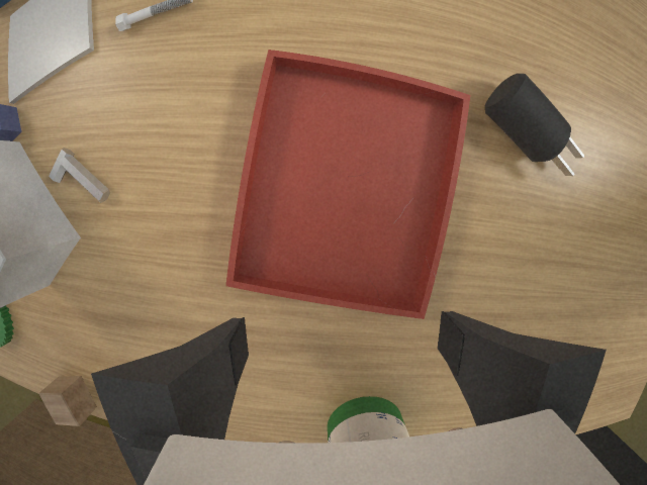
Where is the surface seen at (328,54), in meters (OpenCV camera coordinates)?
(0.002, -0.089, 0.142)

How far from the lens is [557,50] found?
0.465ft

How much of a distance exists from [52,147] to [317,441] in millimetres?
235

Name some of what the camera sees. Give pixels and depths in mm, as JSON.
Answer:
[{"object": "charger", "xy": [532, 121], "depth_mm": 124}, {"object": "tray", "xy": [347, 185], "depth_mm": 150}, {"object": "bolt", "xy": [149, 12], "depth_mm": 128}, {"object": "hex key", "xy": [79, 174], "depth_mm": 140}, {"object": "cube", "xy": [68, 400], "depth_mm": 148}, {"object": "tile", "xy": [45, 41], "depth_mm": 128}]

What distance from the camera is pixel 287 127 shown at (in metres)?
0.145

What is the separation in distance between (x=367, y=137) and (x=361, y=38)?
0.051 meters

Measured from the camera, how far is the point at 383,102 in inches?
5.68

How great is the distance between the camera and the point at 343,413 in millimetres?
165

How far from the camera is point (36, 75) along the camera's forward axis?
0.131 metres

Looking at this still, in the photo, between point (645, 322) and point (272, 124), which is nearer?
point (272, 124)

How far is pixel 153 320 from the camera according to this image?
0.163 metres

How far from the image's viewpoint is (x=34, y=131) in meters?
0.142

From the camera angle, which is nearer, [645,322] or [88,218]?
[88,218]

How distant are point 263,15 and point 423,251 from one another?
0.140 metres

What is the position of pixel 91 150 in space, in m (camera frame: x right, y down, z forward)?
(-0.124, -0.050, 0.146)

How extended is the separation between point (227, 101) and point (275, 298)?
0.321 feet

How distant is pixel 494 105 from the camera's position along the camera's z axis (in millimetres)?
131
